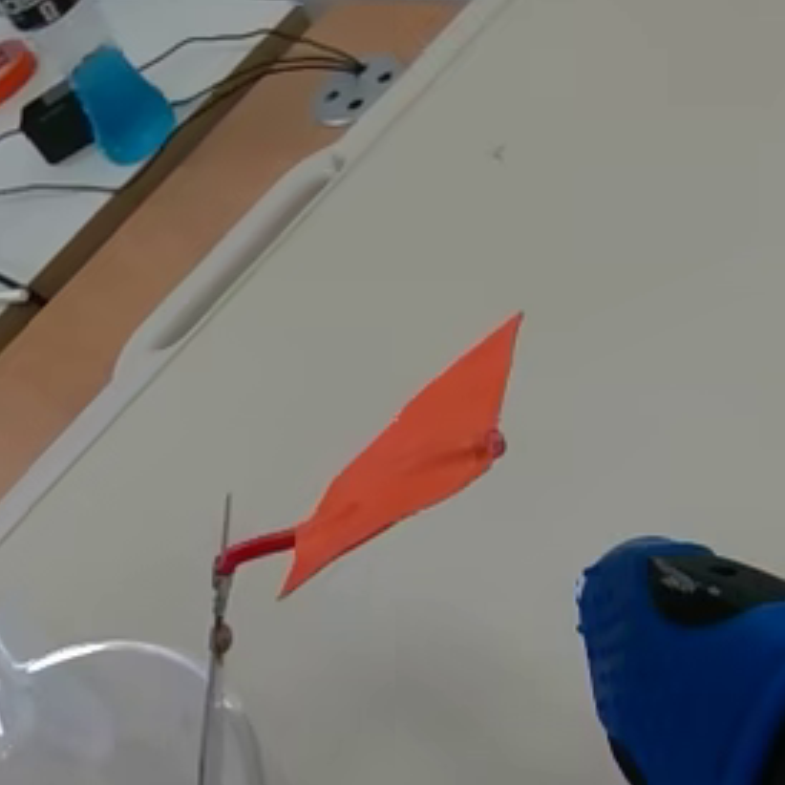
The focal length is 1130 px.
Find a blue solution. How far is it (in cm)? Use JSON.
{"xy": [127, 110], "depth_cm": 90.6}
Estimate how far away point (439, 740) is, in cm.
28.0
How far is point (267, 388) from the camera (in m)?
0.37
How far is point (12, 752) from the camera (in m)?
0.24
